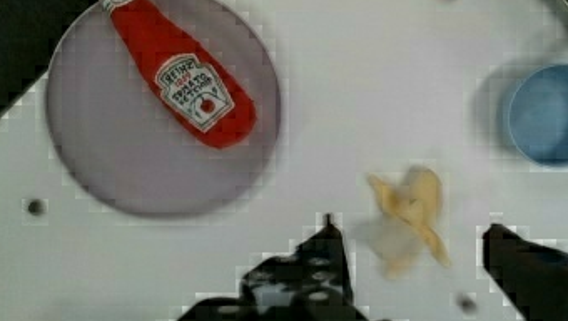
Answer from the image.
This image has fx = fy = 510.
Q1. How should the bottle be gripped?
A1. Gently, across its body

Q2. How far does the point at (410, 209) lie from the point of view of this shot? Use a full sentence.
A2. The distance from the camera to the point at (410, 209) comes out to 56.2 centimetres.

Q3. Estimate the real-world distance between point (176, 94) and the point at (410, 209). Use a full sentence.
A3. A straight line from point (176, 94) to the point at (410, 209) would be 27.7 centimetres long.

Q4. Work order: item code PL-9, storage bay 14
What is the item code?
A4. PL-9

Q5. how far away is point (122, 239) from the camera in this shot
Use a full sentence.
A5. The estimated depth of point (122, 239) from the camera is 58.7 centimetres.

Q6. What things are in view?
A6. Ketchup bottle, plate, blue cup-like item, yellowish object

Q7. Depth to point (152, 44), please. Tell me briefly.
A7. The depth of point (152, 44) is 52.9 centimetres.

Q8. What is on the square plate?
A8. The plate is round, not square, and holds a red ketchup bottle.

